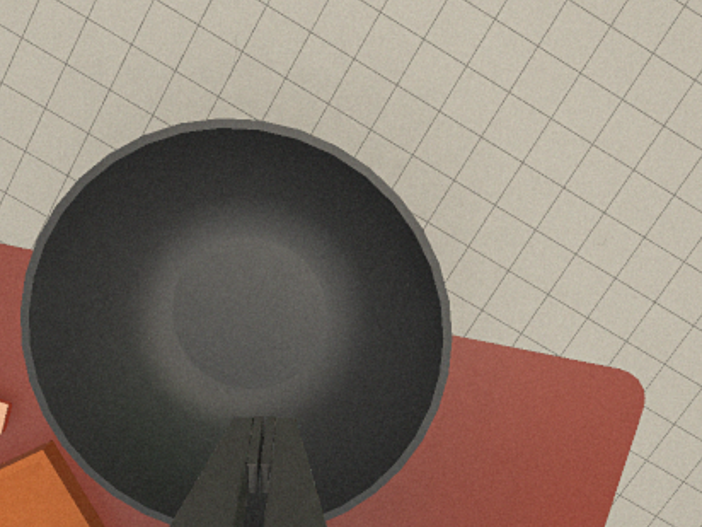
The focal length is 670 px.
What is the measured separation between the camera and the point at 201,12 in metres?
0.25

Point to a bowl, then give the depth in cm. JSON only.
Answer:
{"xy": [234, 314], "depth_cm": 26.6}

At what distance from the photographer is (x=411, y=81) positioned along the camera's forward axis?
257 millimetres

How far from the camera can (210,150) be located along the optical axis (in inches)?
9.04

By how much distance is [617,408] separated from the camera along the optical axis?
279 mm

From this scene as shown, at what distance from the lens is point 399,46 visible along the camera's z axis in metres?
0.26

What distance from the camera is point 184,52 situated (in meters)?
0.25

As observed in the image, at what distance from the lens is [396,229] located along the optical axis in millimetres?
231

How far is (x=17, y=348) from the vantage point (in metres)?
0.27
